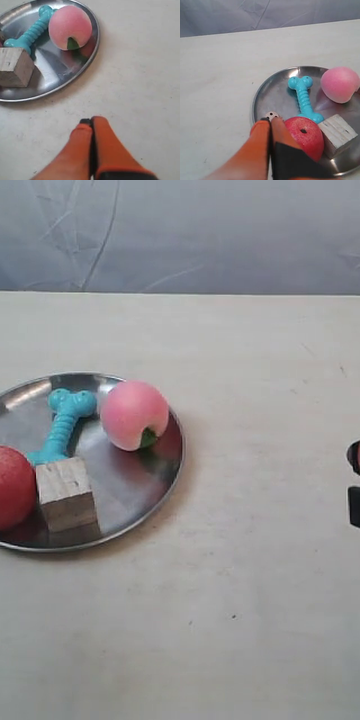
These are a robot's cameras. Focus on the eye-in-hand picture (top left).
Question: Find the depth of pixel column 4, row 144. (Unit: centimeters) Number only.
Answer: 34.5

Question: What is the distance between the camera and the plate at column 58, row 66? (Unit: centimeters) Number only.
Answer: 40.5

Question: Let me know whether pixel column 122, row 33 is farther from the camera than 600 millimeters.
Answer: Nope

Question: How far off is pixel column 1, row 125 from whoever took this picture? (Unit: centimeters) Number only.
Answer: 36.4

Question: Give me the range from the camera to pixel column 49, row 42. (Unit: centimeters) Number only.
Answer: 44.4

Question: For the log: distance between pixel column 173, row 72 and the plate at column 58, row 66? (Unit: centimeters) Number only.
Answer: 19.6

